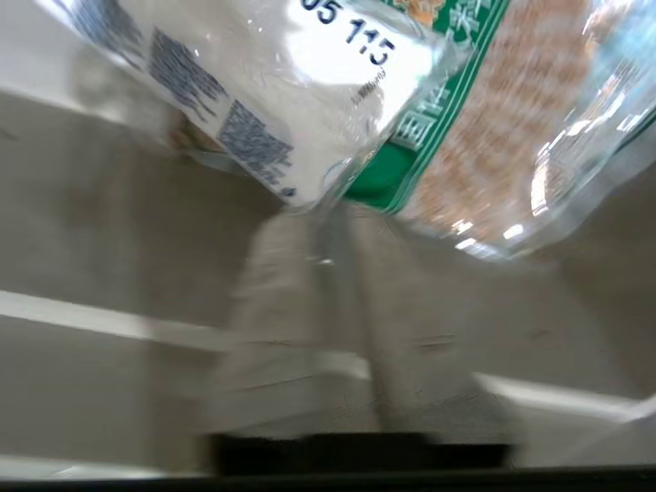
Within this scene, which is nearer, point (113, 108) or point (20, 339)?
point (20, 339)

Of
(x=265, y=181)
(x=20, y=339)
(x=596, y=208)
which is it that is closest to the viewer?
(x=20, y=339)

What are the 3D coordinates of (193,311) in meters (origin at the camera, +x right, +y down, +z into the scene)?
(-0.063, 0.031, 0.202)

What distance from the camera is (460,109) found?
0.241 meters

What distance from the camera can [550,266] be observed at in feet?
1.063

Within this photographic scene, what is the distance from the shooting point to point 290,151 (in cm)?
20.3

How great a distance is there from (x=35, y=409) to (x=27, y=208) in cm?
10.7

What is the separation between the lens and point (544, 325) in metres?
0.277

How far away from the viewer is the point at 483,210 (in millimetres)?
288

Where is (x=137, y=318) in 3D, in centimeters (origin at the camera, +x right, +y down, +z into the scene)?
(-8.4, 3.2, 18.8)

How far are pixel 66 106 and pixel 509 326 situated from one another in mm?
302

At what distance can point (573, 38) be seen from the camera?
0.794ft

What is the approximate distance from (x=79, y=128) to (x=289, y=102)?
6.40 inches

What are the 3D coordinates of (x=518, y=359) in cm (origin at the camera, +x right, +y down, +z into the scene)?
(10.2, 6.1, 24.6)

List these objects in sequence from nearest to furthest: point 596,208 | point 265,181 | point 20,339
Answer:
point 20,339, point 265,181, point 596,208

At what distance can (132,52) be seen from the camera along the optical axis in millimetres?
204

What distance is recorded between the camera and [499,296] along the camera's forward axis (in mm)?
281

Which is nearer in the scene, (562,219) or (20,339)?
(20,339)

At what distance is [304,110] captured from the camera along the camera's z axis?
0.623ft

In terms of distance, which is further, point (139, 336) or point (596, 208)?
point (596, 208)

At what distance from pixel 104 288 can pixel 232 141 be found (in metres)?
0.092

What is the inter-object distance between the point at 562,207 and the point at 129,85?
282mm
